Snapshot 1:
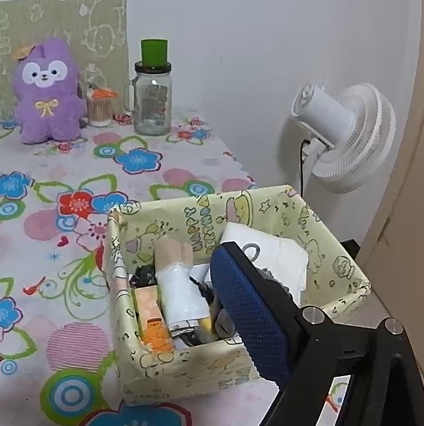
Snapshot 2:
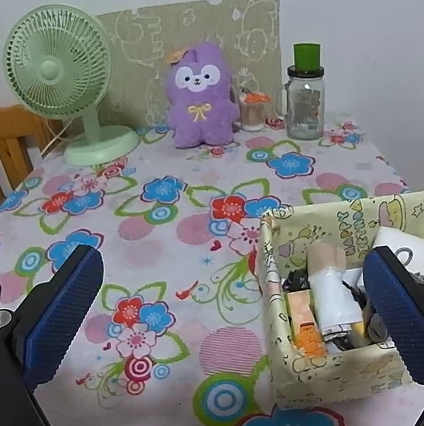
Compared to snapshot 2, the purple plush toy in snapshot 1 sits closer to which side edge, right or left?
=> Left
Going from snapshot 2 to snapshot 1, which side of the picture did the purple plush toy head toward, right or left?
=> Left
